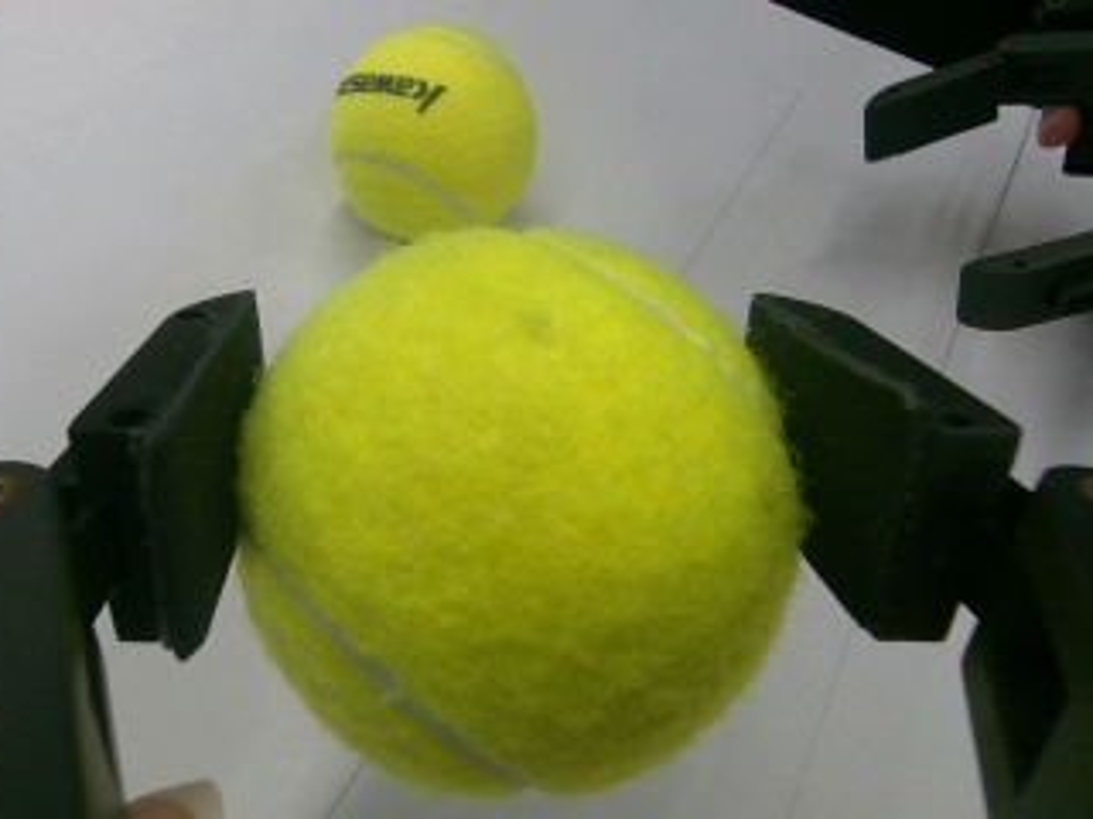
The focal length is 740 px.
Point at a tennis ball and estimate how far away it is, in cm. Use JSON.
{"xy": [527, 520], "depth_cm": 7.6}
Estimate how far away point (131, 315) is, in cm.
23.0
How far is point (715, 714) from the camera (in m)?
0.087
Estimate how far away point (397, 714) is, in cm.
8.3
